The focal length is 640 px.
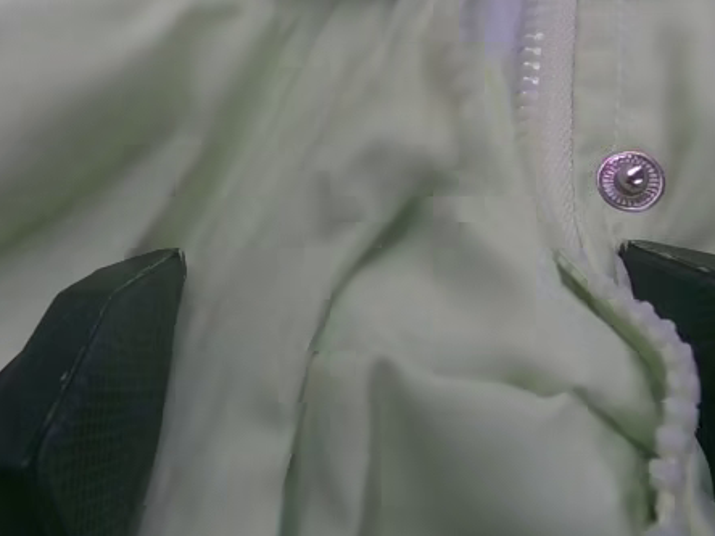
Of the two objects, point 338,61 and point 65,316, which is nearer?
point 65,316

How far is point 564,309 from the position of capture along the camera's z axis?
8.4 centimetres

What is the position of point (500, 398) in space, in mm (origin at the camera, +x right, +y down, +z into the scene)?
(16, 15, 74)

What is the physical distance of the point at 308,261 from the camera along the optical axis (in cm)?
9.1

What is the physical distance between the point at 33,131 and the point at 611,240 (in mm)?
85

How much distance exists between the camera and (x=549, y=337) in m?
0.081

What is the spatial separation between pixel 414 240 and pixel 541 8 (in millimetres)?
48

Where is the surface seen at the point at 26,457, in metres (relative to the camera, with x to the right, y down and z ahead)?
(-0.031, 0.018, 0.058)

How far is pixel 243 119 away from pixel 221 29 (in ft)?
0.052

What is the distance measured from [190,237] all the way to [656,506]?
0.233ft

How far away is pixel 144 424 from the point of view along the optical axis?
0.258 feet

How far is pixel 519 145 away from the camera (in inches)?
3.81

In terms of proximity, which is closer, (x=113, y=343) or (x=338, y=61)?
(x=113, y=343)

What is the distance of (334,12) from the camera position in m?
0.107

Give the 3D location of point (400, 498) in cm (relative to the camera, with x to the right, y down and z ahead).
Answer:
(0.5, 2.6, 7.3)

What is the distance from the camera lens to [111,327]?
0.237ft

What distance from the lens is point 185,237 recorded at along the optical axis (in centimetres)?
9.9

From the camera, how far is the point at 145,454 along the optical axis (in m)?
0.078

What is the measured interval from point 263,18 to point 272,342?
0.055 metres
